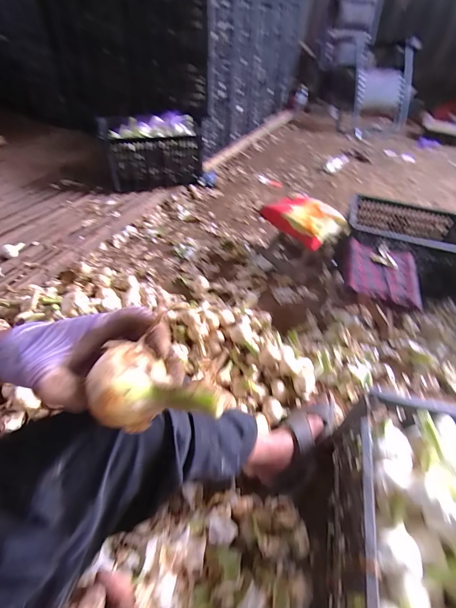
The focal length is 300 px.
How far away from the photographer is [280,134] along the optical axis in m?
2.15

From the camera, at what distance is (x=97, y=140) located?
3.831 feet

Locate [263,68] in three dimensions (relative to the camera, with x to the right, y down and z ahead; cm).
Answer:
(19.5, -128.5, 162.4)

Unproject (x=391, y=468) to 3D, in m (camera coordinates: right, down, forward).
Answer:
(0.257, 0.259, 0.468)

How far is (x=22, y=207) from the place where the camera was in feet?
3.86

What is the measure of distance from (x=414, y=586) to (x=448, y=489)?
5.71 inches

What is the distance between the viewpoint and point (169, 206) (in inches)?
56.09

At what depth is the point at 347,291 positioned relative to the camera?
93.2cm

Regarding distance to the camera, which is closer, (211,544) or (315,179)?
(211,544)

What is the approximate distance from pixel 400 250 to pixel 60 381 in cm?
112.3

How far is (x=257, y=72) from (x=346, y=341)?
1.58 m

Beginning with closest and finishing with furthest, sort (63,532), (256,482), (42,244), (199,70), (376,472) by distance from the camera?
1. (63,532)
2. (376,472)
3. (256,482)
4. (42,244)
5. (199,70)

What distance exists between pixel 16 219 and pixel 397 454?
4.450 feet

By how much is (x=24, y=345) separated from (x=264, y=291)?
0.96 m

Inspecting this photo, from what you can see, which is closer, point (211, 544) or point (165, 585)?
point (165, 585)

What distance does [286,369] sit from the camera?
808 millimetres

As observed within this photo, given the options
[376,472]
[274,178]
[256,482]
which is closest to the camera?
[376,472]

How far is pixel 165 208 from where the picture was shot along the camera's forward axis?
141.4 centimetres

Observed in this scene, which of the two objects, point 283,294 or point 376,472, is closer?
point 376,472

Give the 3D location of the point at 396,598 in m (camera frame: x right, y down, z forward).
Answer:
(0.214, 0.375, 0.378)

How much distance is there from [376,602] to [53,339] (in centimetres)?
47.3

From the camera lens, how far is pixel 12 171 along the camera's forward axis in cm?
130.5

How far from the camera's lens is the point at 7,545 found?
10.28 inches
